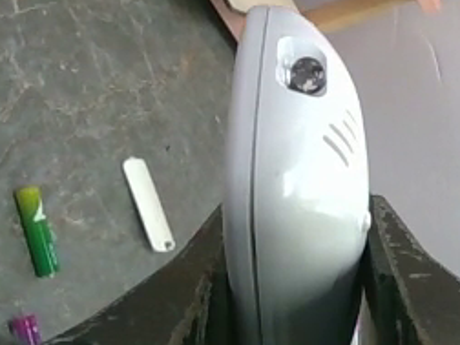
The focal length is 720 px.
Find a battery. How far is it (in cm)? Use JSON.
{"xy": [39, 236], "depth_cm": 33.6}
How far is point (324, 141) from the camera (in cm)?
9.9
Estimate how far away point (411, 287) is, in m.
0.097
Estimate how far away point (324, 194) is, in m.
0.096
